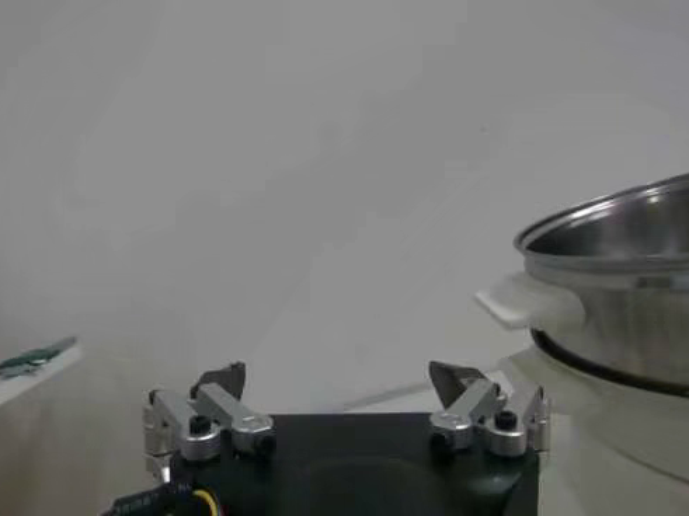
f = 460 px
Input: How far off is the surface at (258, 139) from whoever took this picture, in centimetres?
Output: That's 62.6 cm.
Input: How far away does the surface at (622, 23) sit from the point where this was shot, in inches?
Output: About 23.4 in.
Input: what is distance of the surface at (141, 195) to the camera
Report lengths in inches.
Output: Roughly 25.2 in.
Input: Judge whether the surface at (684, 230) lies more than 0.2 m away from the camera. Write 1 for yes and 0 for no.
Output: 1
